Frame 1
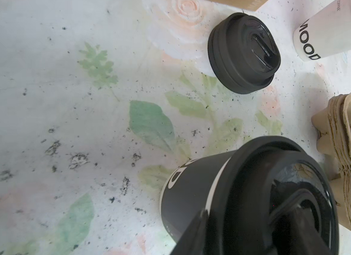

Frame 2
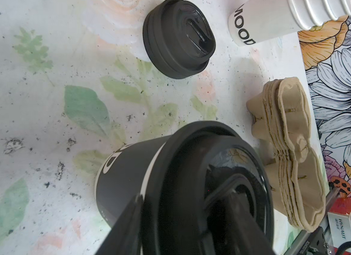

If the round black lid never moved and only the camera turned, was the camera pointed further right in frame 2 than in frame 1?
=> yes
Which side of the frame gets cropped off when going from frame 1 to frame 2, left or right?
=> left
